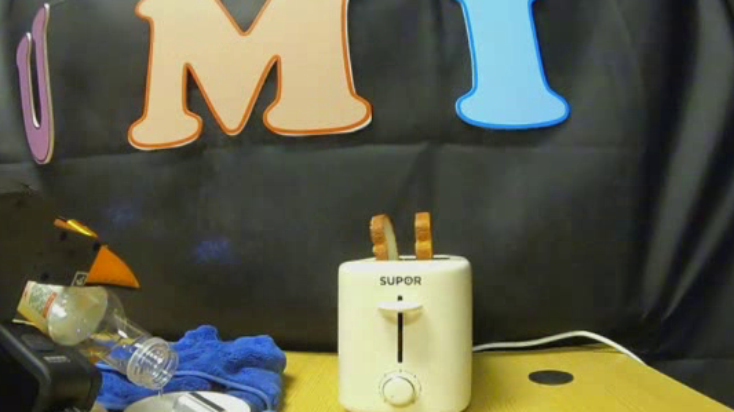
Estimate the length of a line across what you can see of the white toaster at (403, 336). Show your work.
Actual size ≈ 12.5 cm
Opposite edges: (338, 336), (471, 336)
Size in the image = 471 − 338 = 133 px
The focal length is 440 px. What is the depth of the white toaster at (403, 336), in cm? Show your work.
Depth = focal length × actual size ÷ size in the image = 440 × 12.5 ÷ 133 = 41.4 cm
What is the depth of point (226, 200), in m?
0.63
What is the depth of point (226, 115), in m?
0.61
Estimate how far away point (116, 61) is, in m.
0.61
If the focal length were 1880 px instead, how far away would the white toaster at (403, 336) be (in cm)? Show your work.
Depth = focal length × actual size ÷ size in the image = 1880 × 12.5 ÷ 133 = 176.7 cm
